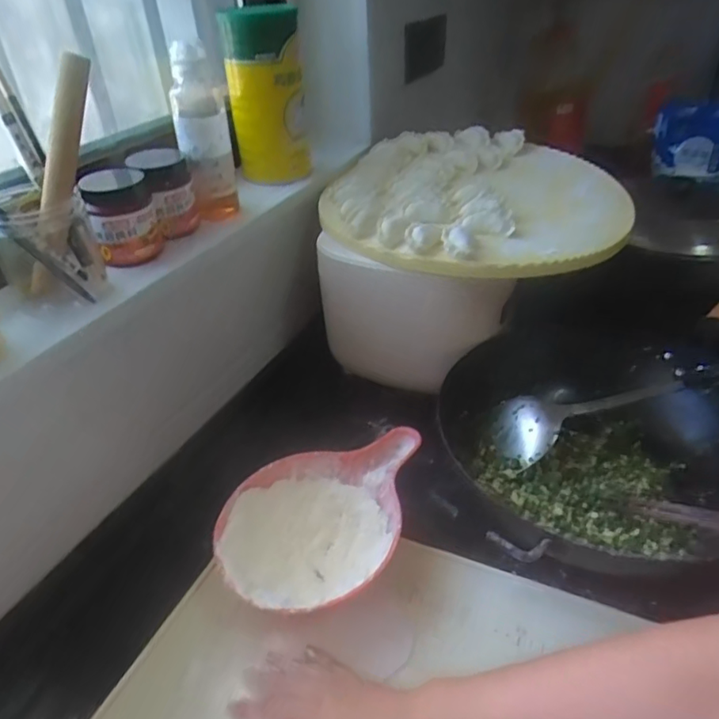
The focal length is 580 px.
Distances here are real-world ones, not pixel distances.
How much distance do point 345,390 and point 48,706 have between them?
0.592 metres

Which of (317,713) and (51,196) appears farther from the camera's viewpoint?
(51,196)

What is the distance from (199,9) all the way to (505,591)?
914 millimetres

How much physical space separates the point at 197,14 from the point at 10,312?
0.635 metres

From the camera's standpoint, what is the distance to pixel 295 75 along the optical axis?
28.20 inches

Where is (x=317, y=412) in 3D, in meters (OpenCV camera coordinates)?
(-0.063, 0.078, 0.861)

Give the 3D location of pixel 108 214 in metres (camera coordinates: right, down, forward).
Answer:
(-0.252, -0.145, 0.583)

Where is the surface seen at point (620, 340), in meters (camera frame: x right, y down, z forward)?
(0.310, -0.022, 0.688)

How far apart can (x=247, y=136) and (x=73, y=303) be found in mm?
372

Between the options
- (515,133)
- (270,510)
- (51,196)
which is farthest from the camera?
(515,133)

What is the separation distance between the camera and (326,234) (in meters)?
0.695

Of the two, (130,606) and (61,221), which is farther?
(130,606)

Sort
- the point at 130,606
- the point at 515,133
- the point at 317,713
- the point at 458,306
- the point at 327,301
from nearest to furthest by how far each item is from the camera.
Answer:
the point at 317,713
the point at 458,306
the point at 327,301
the point at 130,606
the point at 515,133

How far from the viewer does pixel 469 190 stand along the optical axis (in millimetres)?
740

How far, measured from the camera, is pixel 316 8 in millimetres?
832

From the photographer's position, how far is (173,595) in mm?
877

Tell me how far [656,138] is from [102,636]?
1598 mm

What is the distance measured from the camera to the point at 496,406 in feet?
2.200

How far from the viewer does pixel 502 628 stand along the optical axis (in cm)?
49.9

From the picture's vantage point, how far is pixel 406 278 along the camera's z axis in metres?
0.643

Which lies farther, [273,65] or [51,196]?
[273,65]

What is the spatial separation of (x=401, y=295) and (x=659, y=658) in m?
0.434

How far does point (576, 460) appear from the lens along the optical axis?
63.3 cm
